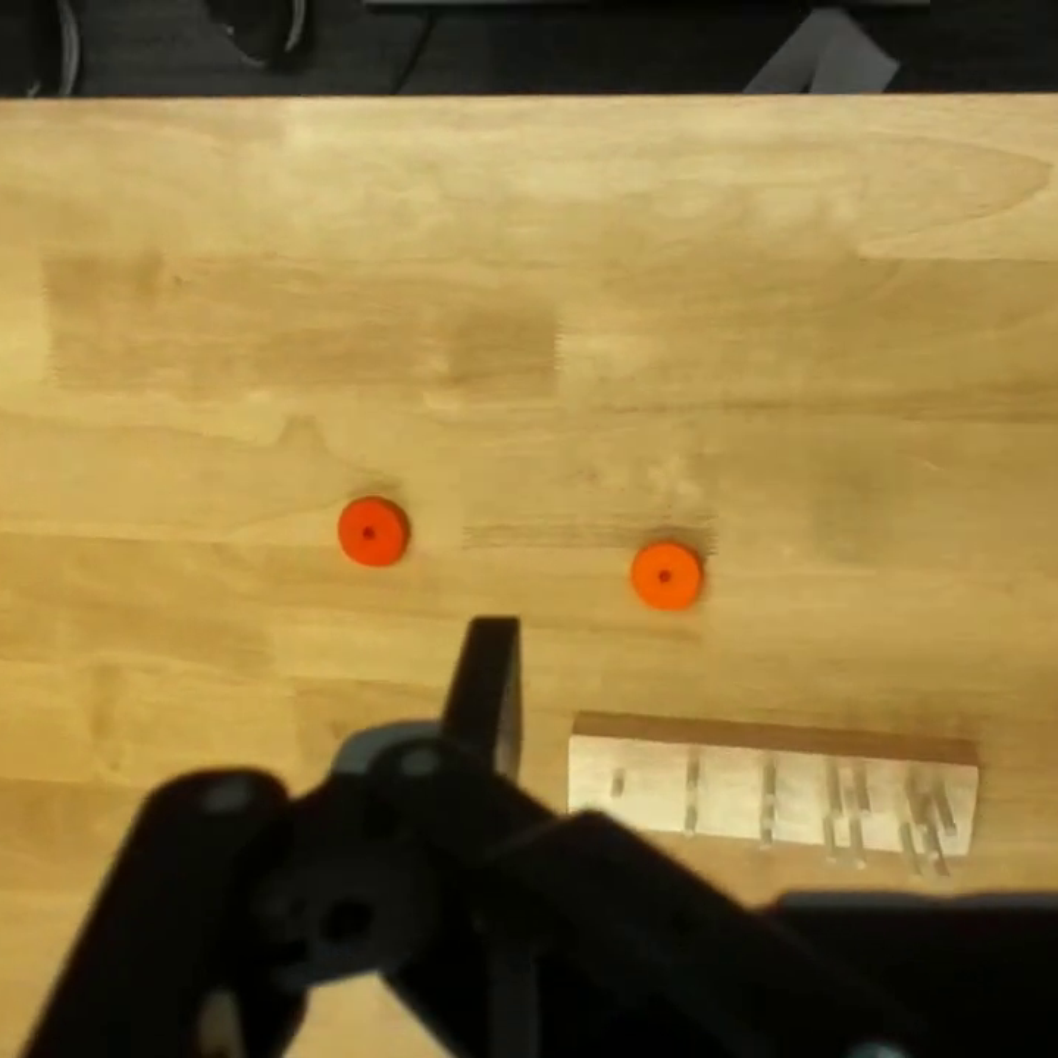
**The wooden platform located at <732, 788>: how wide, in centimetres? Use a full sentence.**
To fit around the wooden platform located at <732, 788>, the fingers should spread 6.7 cm.

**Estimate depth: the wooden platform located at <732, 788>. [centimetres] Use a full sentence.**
Along the camera's viewing axis, the wooden platform located at <732, 788> is 58.0 cm out.

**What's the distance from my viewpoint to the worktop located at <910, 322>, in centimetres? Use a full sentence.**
The worktop located at <910, 322> lies at roughly 51.4 cm from the camera.

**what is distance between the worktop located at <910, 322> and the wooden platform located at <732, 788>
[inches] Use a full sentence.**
Taking depth into account, the worktop located at <910, 322> and the wooden platform located at <732, 788> are 10.2 in apart.

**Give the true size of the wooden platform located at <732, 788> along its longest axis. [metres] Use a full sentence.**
The physical length of the wooden platform located at <732, 788> comes to roughly 0.216 m.

